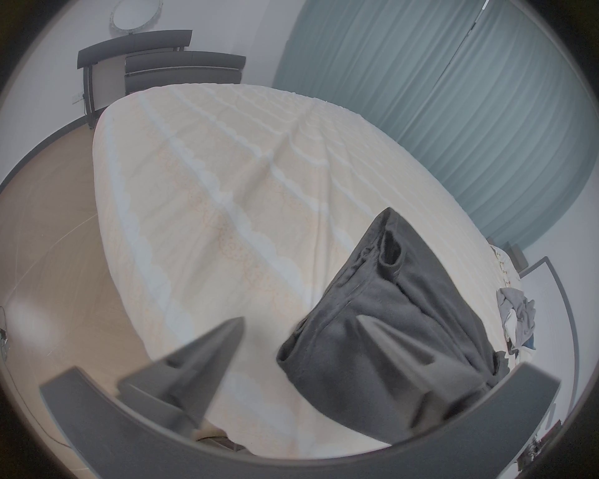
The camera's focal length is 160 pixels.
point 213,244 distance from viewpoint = 4.0 in
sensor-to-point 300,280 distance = 4.5 in
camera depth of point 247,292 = 3.7 in
